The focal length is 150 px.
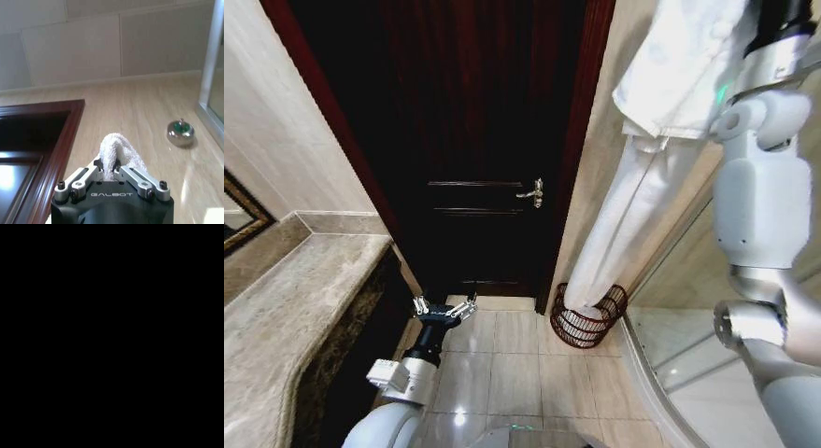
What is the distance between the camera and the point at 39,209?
0.384m

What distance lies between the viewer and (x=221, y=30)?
543mm

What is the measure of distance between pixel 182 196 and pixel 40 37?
948 millimetres

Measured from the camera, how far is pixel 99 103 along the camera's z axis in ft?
2.658

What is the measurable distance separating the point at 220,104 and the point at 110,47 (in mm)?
589

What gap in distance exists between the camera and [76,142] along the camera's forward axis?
598 mm

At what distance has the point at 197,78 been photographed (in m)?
0.906

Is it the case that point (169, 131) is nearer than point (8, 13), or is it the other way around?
point (169, 131)

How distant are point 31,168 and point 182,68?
0.925m

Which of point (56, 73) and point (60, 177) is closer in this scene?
point (60, 177)

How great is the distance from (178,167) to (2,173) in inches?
28.49

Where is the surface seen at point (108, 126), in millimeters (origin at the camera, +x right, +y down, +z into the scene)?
(-18, 47, 654)

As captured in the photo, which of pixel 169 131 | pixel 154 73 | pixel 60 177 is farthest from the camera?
pixel 154 73

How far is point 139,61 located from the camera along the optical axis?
94.6 cm

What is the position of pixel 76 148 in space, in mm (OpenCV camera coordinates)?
(-136, 103, 570)

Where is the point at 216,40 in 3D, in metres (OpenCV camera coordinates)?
(0.358, -0.187, 0.563)

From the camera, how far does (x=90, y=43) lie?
91.7 centimetres

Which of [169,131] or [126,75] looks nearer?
[169,131]

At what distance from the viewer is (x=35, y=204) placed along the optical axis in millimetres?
399

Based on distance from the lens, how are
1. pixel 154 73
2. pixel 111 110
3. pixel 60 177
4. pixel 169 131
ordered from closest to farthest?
1. pixel 60 177
2. pixel 169 131
3. pixel 111 110
4. pixel 154 73

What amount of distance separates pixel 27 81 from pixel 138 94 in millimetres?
750

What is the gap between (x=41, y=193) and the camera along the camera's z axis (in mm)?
422

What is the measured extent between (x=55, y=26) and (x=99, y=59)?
299mm
